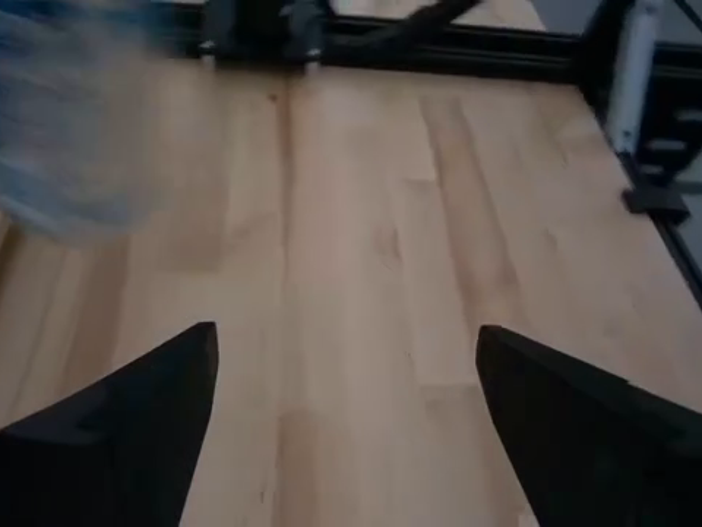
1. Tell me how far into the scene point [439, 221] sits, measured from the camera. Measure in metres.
Approximately 0.409 m.
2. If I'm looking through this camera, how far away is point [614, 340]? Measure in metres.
Approximately 0.368 m.
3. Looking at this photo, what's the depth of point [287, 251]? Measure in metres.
Approximately 0.367 m.
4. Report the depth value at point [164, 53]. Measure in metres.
Approximately 0.485 m.
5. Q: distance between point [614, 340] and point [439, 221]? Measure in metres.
Approximately 0.160 m.
